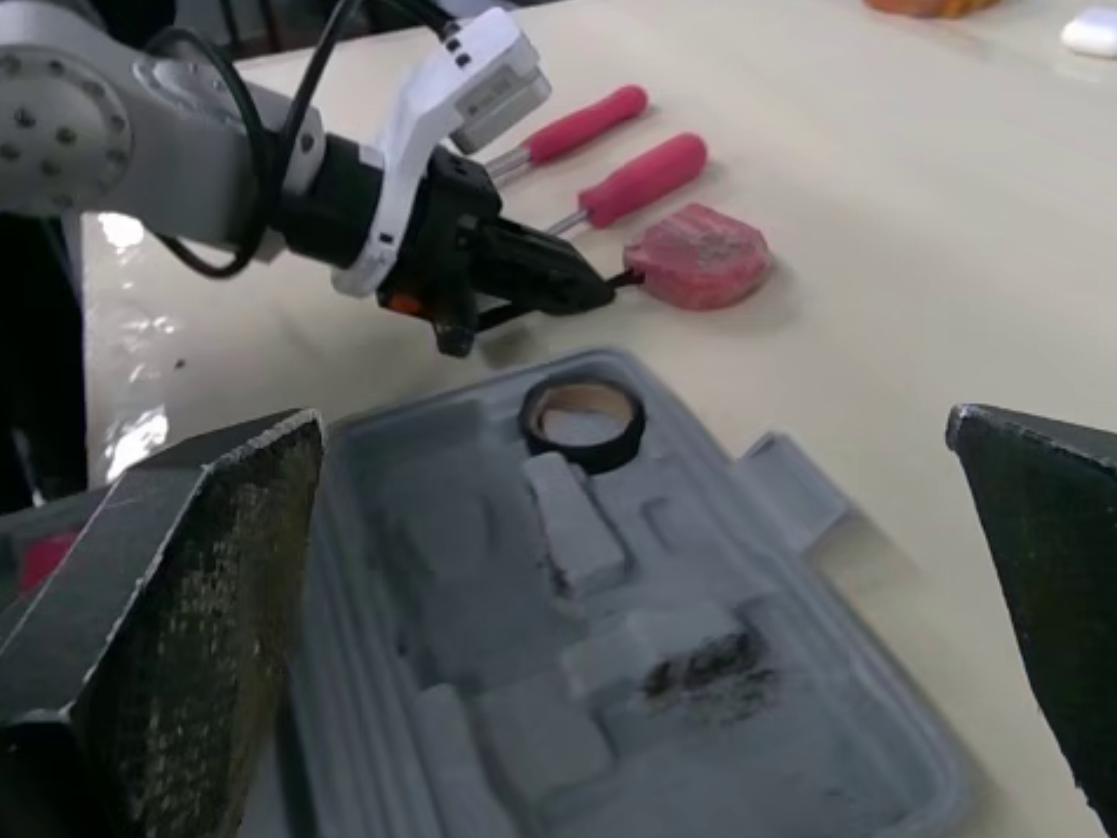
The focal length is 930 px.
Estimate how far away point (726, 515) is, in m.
0.30
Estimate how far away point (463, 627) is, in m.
0.28
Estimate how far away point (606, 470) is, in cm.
32.4
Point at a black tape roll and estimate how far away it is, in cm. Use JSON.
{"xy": [566, 393], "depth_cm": 34.5}
